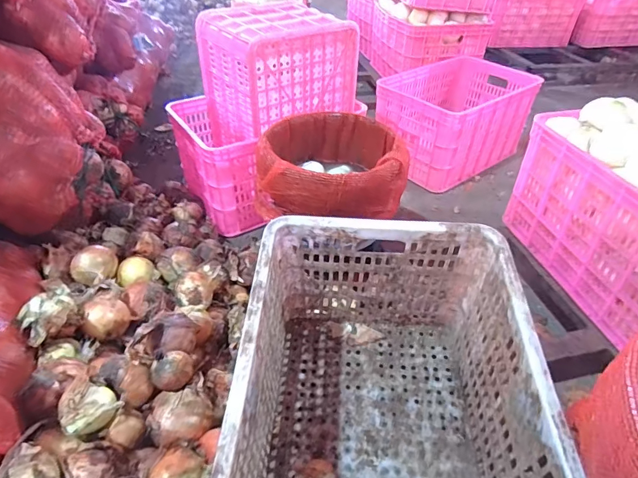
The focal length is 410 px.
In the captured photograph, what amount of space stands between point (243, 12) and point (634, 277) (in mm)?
1129

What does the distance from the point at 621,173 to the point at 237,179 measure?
87.0 cm

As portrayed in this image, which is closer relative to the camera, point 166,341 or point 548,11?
point 166,341

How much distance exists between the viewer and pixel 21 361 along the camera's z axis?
693 millimetres

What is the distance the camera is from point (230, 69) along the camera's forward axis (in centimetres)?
110.4

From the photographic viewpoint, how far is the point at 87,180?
0.91 metres

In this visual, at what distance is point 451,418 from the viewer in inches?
27.25

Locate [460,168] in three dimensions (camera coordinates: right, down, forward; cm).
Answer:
(48.5, -24.2, 141.4)

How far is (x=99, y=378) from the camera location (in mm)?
625

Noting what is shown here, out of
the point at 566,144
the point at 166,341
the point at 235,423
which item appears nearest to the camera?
the point at 235,423

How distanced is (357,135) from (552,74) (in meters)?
1.93

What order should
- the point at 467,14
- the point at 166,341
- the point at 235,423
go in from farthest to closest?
1. the point at 467,14
2. the point at 166,341
3. the point at 235,423

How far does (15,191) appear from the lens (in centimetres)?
77.1

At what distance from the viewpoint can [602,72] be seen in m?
2.27

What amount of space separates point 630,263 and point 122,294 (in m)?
0.98

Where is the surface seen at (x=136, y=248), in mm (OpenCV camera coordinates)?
(-421, 22, 953)

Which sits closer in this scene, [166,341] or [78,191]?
[166,341]

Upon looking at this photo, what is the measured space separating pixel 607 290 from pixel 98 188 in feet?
4.03

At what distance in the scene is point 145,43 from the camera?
1685 millimetres

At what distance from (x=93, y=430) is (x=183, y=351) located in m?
0.17

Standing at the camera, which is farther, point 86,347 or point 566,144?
point 566,144

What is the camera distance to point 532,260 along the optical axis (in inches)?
39.85

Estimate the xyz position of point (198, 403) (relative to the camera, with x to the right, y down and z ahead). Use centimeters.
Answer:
(-19.5, 26.6, 66.7)
